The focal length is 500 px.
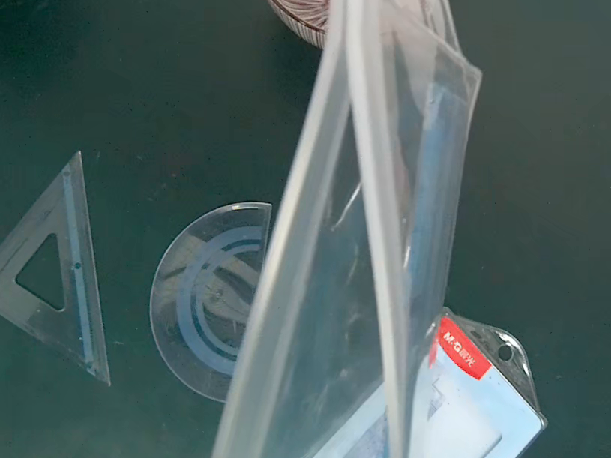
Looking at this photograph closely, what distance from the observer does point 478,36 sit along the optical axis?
33.8 cm

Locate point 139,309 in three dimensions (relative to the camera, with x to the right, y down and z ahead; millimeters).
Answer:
(-87, 42, 295)

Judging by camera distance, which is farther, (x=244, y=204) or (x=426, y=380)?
(x=244, y=204)

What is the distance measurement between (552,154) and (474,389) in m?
0.155

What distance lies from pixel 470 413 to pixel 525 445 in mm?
36

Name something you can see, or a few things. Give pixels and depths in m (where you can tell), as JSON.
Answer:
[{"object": "set square", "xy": [50, 272], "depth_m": 0.300}, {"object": "blue ruler", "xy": [435, 157]}]

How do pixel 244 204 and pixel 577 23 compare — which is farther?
pixel 577 23

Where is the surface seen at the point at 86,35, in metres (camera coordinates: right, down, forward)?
(-0.127, -0.108, 0.334)

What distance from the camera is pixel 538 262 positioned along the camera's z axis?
0.982ft

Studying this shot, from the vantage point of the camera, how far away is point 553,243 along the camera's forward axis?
30.3cm

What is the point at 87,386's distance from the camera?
0.285 m

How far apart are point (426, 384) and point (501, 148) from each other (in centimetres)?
15.1

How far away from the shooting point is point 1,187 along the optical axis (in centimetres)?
31.1

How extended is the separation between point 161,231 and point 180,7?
0.136 metres

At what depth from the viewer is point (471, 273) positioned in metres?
0.298

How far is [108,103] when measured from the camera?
1.062 ft

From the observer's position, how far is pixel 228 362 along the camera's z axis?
287mm
